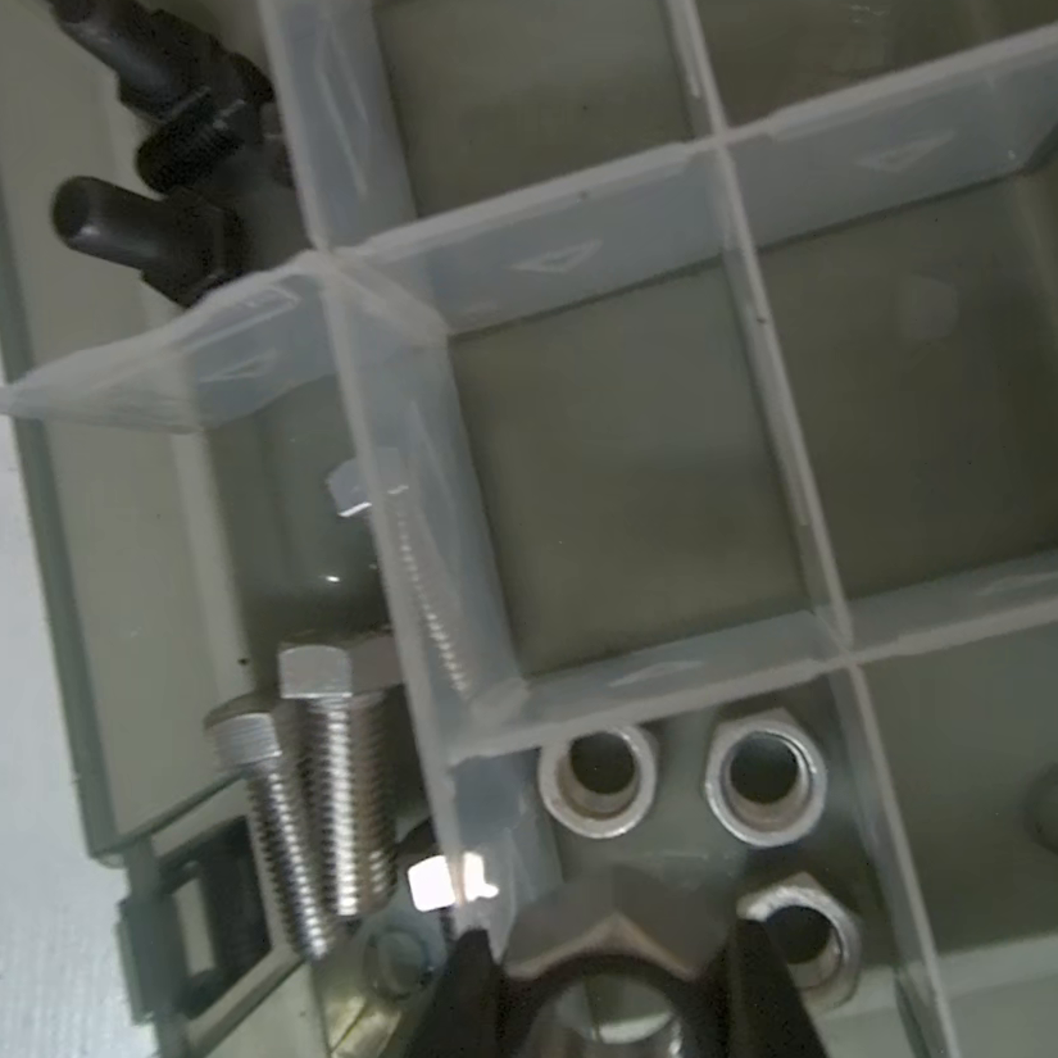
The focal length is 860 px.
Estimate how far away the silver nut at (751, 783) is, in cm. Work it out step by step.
Physical size ≈ 2.4 cm
Opposite edges: (704, 795), (824, 765)
Apparent size = √((824 − 704)² + (795 − 765)²) = 124 px
Depth = focal length × physical size ÷ apparent size = 860 × 2.4 ÷ 124 = 16.6 cm
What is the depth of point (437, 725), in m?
0.13
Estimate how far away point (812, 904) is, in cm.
16.5
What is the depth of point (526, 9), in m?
0.19
